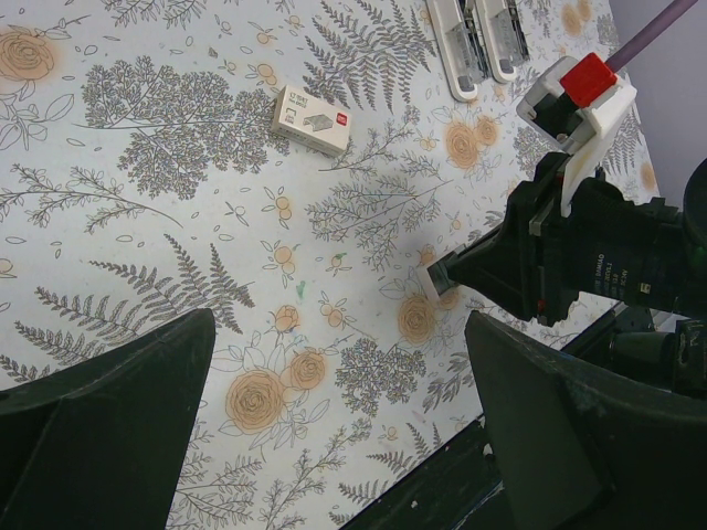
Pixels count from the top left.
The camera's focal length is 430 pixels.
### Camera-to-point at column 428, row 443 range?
around 35.4 centimeters

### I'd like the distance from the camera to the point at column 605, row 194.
around 25.1 centimeters

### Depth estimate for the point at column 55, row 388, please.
around 7.9 centimeters

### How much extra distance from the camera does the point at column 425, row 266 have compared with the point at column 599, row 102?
around 16.2 centimeters

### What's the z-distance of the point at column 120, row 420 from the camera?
around 8.8 centimeters

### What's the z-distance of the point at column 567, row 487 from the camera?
around 8.4 centimeters

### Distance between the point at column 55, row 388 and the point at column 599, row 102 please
around 24.0 centimeters

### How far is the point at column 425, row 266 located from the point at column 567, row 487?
around 28.9 centimeters

